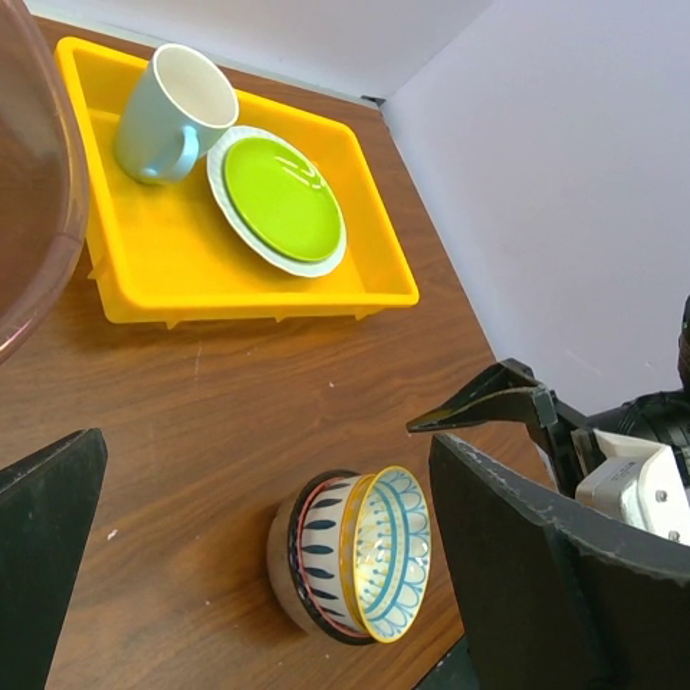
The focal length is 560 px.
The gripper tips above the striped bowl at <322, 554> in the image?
Yes.
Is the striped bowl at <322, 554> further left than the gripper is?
No
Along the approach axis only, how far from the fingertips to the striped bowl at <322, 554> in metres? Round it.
0.07 m forward.
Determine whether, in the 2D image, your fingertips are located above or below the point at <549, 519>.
Above.
